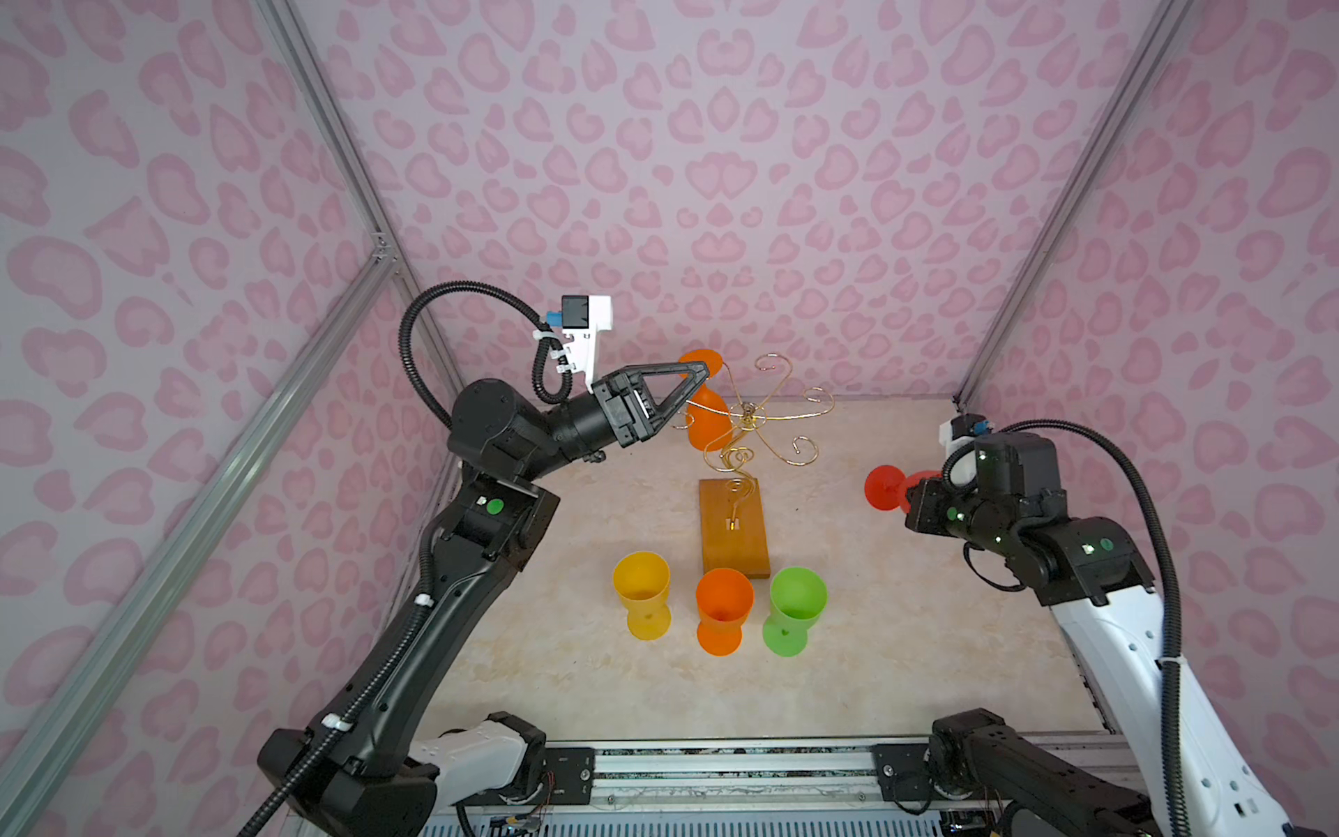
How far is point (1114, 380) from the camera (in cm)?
85.1
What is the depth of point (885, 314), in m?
1.093
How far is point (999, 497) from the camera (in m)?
0.513
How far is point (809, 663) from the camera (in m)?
0.852
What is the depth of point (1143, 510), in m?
0.490
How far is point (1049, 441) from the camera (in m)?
0.490
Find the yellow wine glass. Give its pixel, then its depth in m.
(642, 580), 0.836 m
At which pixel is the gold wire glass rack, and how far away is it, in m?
(752, 416), 0.768 m
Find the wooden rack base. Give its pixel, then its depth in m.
(733, 538), 0.990 m
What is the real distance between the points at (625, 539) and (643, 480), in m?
0.138
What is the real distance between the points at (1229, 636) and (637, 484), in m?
0.916
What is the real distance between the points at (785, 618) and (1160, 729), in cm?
41.4
